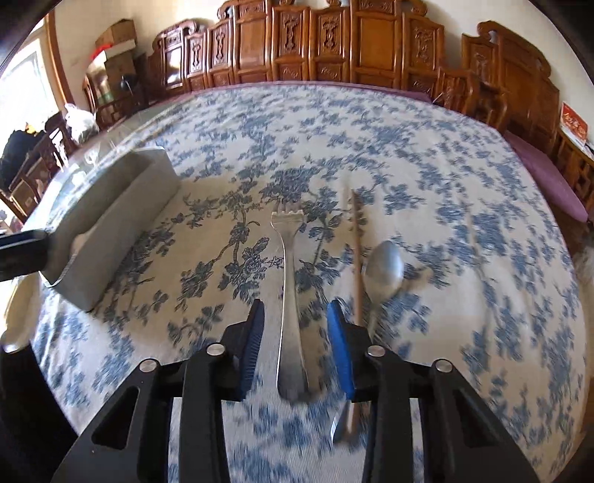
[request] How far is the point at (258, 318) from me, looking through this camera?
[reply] 0.108 m from the camera.
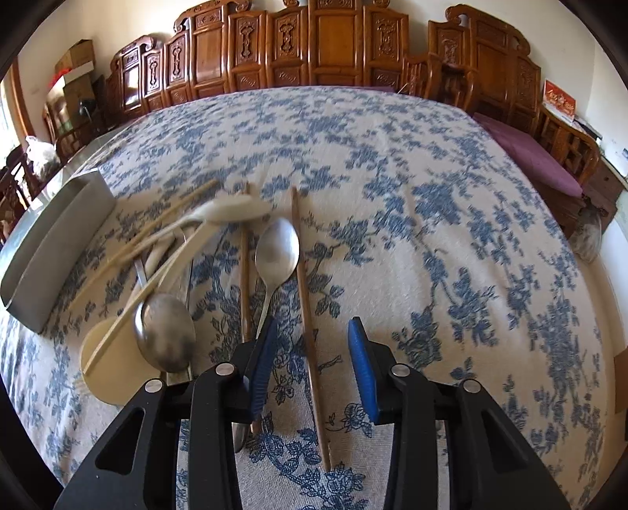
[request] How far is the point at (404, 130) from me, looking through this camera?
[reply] 0.306 m from the camera.
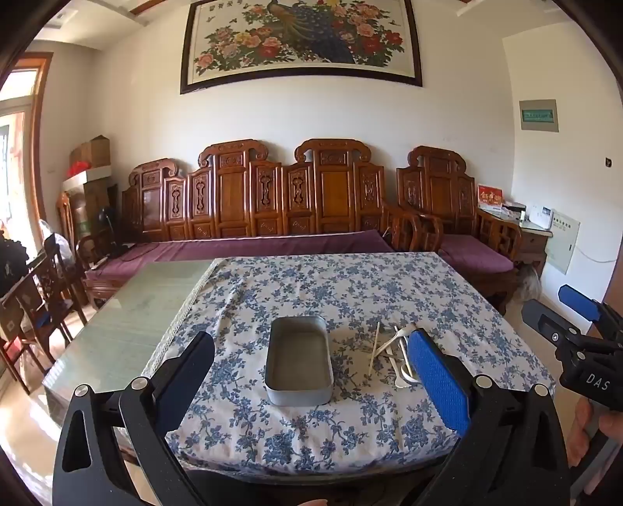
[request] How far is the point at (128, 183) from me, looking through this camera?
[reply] 1.545 m from the camera.
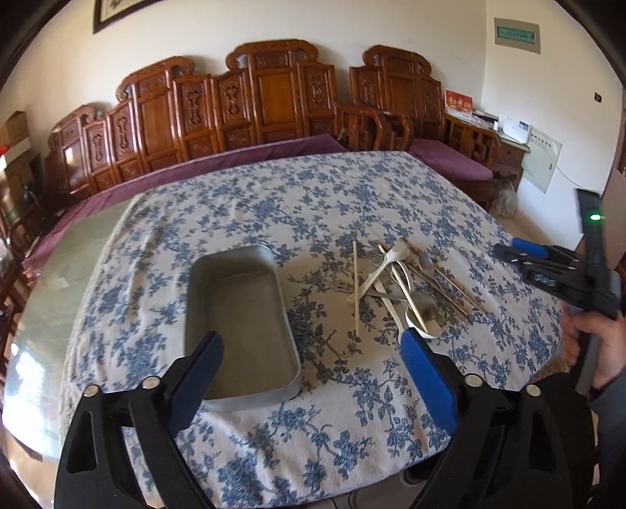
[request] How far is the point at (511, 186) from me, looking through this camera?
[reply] 1.288 m from the camera.
